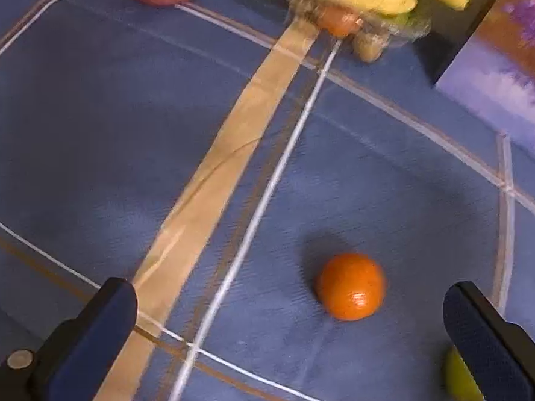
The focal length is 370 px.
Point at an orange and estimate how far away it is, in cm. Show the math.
Location: (349, 288)
Endpoints: (323, 305), (379, 267)
Size in pixels = √((379 − 323)² + (305 − 267)²) = 68 px
Real size ≈ 3.7 cm
Distance from the camera = focal length × real size / size in pixels = 370 × 3.7 / 68 = 20.1 cm
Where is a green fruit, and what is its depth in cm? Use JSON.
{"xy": [459, 382], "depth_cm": 18.4}
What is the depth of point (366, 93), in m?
0.294
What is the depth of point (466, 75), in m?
0.310
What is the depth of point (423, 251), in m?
0.241
